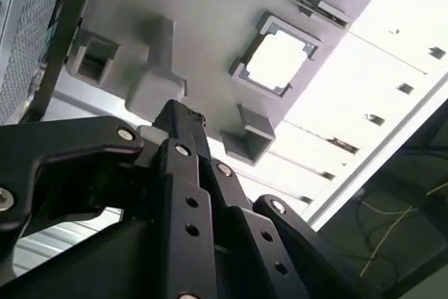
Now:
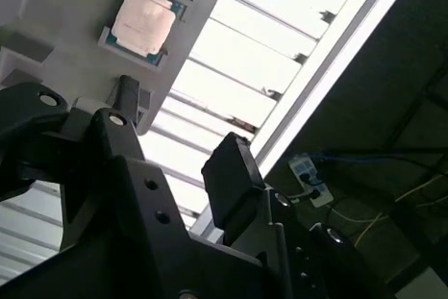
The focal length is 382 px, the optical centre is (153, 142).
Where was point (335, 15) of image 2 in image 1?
[444, 52]
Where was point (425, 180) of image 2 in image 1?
out of view
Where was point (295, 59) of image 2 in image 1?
[400, 88]
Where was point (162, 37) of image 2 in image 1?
[292, 72]
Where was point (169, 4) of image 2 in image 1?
[302, 45]
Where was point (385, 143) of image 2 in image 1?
[421, 139]
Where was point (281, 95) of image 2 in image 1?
[382, 120]
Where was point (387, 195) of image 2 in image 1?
[419, 189]
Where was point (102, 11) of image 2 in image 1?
[240, 49]
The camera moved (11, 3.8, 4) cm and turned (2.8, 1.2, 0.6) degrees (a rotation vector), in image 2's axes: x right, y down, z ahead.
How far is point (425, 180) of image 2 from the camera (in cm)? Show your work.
Same point in image 1: out of view, so can't triangulate
Depth ~ 135.0 cm
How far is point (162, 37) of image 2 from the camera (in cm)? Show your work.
Same point in image 1: (292, 72)
Lens distortion: small
Without the rotation = (292, 72) rotated by (-2.8, -1.2, -0.6) degrees = (281, 90)
Disparity in x = 281 - 162 = 119 px
Pixels from centre = 281 - 153 = 128 px
Depth = (focal length * move right - pixels from centre * move ahead) / disparity = (382 * 11 - 128 * 4) / 119 = (4202 - 512) / 119 = 3690 / 119 = 31.0 cm
